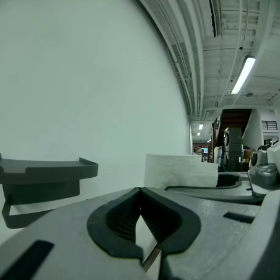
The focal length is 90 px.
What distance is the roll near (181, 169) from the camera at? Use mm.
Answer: It's roughly 103 millimeters from the lens.
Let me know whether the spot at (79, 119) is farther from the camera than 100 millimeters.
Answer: Yes.
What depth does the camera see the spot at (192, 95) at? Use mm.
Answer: Somewhere near 2169 millimeters.
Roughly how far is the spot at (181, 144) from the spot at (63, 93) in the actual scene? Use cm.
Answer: About 171.3 centimeters, straight-line.
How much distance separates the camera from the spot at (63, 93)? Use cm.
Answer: I'd estimate 16.2 centimeters.
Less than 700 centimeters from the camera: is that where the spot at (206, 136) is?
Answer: Yes.
